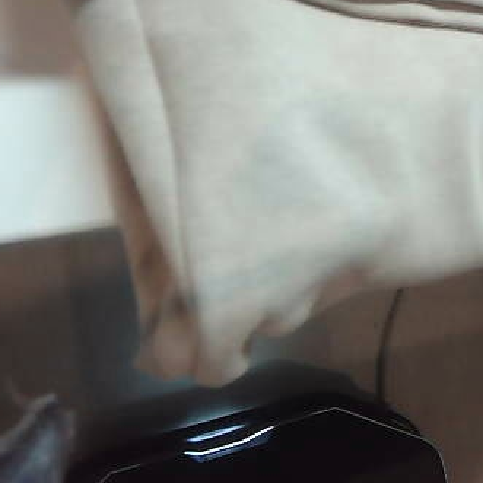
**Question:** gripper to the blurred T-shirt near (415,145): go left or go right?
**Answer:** Should be right.

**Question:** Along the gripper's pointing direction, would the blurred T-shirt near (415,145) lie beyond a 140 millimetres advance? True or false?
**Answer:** false

